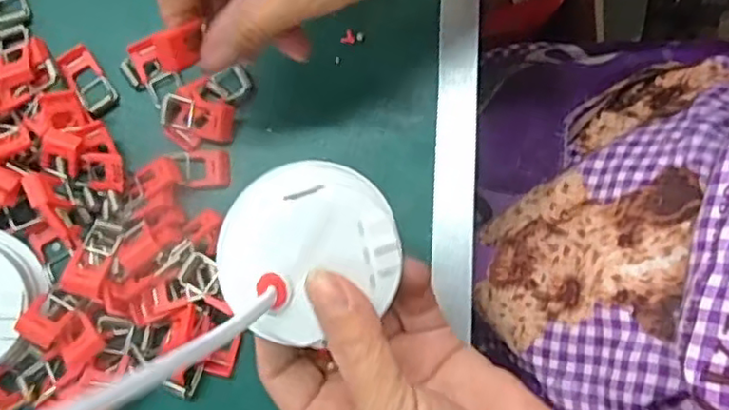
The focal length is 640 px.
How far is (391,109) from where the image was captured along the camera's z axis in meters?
0.327

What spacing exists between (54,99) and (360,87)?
151mm

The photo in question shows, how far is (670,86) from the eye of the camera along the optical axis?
392mm

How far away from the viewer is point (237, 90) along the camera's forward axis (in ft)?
1.057

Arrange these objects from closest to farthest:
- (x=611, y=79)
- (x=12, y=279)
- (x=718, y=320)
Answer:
1. (x=718, y=320)
2. (x=12, y=279)
3. (x=611, y=79)

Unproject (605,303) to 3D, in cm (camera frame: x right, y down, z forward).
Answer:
(11.3, 4.6, 30.7)

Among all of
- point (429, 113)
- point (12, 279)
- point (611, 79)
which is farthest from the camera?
point (611, 79)

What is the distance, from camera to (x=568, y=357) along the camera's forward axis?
1.049 ft

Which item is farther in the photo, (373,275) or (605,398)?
(605,398)

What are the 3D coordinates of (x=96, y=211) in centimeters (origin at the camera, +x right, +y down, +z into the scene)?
(-13.3, 0.3, 31.1)

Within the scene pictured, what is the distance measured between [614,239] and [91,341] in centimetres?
25.1

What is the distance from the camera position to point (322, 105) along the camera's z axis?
12.82 inches

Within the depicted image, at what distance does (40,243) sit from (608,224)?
28.2cm

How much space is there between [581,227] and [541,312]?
49 millimetres

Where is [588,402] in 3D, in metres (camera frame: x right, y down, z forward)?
(0.106, 0.093, 0.310)

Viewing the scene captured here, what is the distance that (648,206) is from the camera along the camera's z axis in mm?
311

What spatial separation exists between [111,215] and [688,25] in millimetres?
587

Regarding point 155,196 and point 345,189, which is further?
point 155,196

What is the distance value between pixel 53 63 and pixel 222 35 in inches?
4.59

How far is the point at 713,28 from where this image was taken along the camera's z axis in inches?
25.32

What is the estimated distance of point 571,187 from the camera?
347mm

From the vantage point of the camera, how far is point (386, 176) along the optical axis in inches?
12.73

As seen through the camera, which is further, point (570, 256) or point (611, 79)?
point (611, 79)
